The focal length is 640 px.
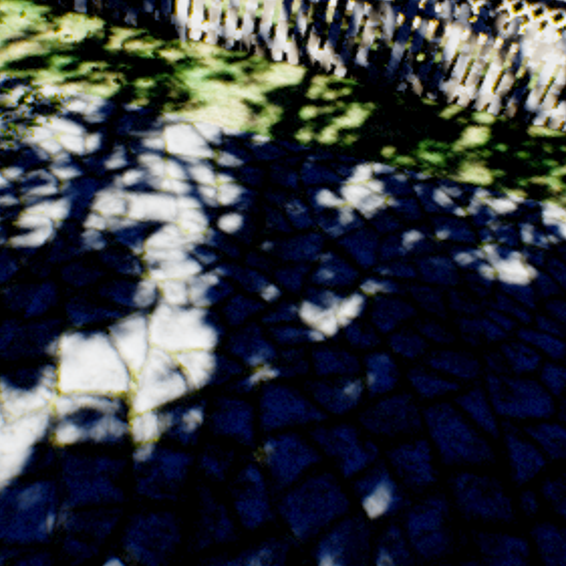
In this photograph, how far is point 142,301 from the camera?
486cm

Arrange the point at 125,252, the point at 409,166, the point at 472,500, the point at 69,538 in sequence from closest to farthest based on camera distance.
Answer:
the point at 69,538 < the point at 472,500 < the point at 125,252 < the point at 409,166

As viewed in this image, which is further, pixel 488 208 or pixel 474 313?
pixel 488 208

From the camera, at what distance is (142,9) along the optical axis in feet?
23.2

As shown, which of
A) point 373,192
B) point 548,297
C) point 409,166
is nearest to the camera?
point 548,297

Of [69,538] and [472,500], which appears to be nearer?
[69,538]

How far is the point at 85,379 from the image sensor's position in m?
4.40

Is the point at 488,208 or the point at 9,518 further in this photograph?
the point at 488,208

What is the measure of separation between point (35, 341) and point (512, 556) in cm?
329

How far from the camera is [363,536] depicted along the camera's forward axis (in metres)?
4.10

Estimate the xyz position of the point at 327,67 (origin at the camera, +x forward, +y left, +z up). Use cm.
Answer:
(727, -53, 257)

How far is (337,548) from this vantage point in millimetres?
4029

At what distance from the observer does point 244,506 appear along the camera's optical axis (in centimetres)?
408

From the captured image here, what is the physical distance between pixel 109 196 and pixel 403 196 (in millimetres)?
2735

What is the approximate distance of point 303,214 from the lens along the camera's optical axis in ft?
18.9

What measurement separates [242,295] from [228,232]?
658mm

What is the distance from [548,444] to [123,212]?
3.68 m

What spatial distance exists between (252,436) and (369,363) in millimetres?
1040

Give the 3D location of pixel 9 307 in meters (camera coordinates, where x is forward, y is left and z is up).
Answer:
(4.63, 1.85, -0.12)

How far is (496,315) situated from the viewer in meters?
5.42

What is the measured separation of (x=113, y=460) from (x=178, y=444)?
0.38m

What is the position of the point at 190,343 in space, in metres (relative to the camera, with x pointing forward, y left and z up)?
(4.71, 0.63, -0.38)

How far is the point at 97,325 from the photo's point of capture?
4667 mm
